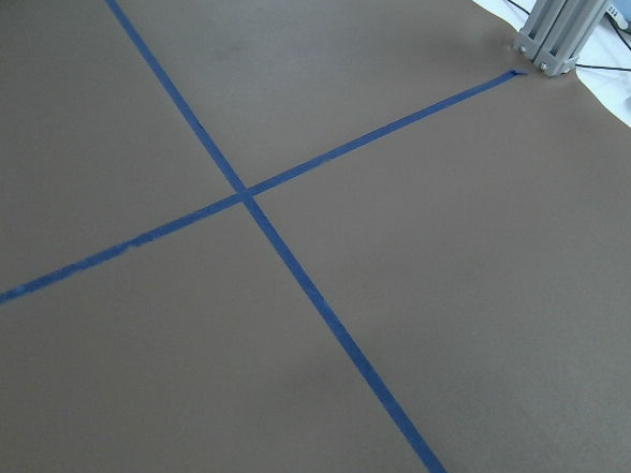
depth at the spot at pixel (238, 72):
20.3 in
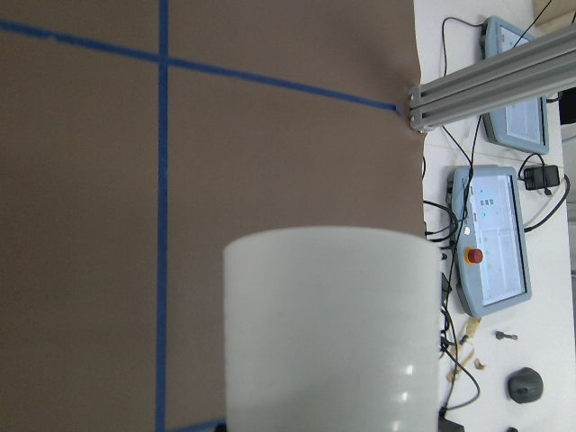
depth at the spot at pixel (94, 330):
15.1 in
